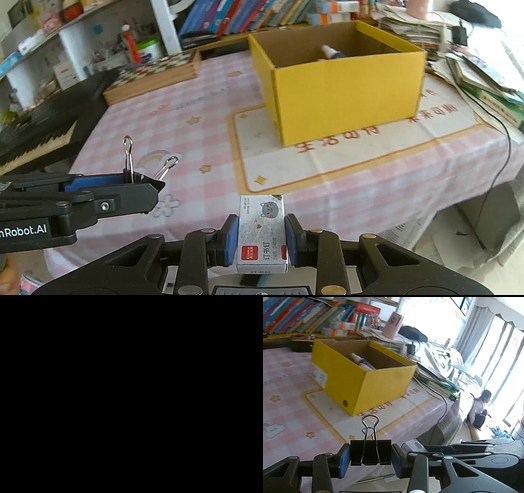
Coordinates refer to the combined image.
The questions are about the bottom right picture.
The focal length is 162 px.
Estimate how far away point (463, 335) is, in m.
3.11
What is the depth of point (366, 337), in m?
0.82
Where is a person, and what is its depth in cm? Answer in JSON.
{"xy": [481, 410], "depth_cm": 208.4}
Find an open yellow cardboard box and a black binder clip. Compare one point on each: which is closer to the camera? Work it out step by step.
Open yellow cardboard box: at (367, 382), depth ≈ 33.7 cm
Black binder clip: at (370, 454), depth ≈ 12.7 cm
Compare the depths: 12.7 < 33.7
Closer: black binder clip
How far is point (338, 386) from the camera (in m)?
0.39
